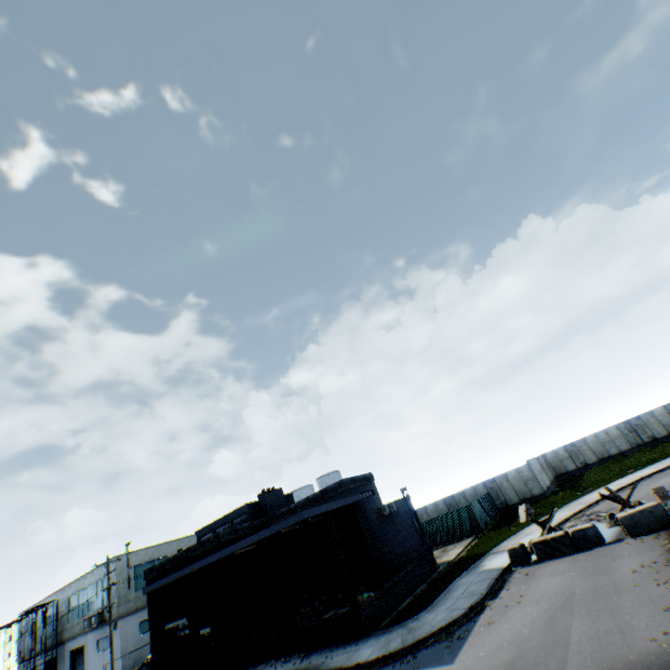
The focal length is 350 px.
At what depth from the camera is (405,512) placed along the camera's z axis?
25.8m

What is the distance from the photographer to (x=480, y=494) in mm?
35858

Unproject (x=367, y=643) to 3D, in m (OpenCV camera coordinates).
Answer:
(1.44, 13.47, 14.81)

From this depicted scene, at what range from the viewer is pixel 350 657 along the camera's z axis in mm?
14052

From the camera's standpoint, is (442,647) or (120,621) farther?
(120,621)

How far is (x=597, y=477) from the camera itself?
32251 mm

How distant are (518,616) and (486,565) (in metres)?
7.85

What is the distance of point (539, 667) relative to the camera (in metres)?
8.70

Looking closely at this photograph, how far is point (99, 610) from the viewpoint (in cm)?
3327

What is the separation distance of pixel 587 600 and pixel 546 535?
6564mm

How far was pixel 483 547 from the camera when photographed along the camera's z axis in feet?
78.0

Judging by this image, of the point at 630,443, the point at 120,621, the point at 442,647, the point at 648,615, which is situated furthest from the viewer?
the point at 630,443

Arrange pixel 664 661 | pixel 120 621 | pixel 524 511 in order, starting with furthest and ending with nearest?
pixel 120 621 → pixel 524 511 → pixel 664 661

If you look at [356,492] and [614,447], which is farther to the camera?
[614,447]

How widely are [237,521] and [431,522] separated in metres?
17.8

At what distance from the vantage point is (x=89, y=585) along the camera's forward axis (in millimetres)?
35499

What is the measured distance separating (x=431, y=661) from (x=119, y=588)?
3418 cm

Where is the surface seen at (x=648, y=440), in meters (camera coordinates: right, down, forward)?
(35.04, 11.89, 38.02)

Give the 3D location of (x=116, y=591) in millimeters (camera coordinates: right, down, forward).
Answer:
(-20482, 24172, 32227)

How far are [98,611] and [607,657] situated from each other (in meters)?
41.5

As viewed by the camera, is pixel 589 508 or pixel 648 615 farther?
pixel 589 508

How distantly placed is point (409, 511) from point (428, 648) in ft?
46.7

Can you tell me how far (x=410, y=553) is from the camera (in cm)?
2341
